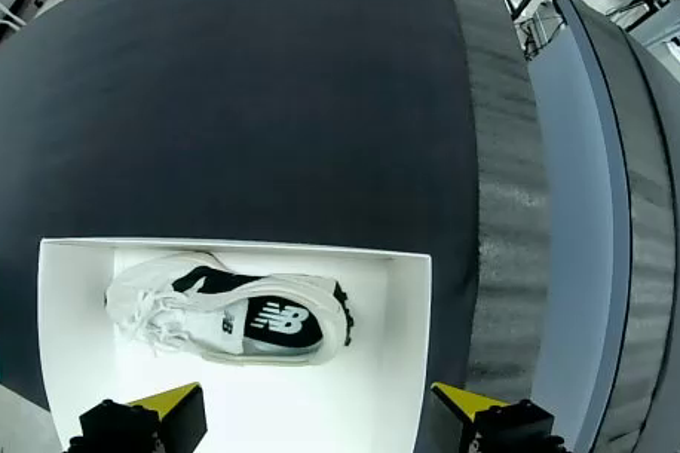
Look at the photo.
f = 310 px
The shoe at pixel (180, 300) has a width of 9.0cm.
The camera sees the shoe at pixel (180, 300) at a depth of 28.8cm.
